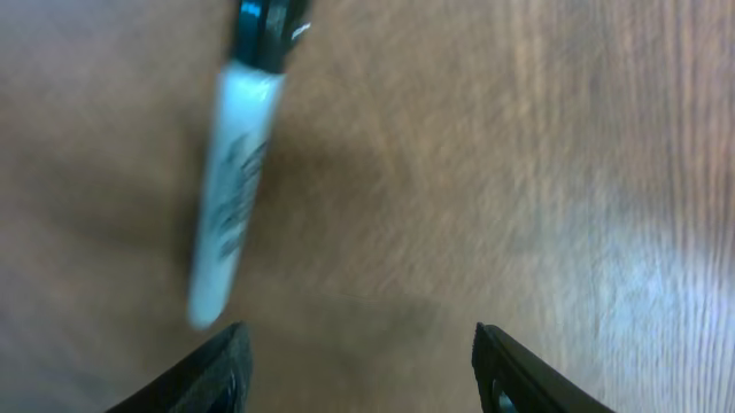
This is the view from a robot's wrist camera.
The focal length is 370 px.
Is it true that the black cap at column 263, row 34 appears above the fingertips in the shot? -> yes
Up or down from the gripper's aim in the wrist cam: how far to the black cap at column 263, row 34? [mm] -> 71 mm up
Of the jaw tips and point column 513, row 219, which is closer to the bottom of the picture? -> the jaw tips
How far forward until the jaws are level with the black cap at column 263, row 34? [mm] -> around 18 mm
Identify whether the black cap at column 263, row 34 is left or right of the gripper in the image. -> left
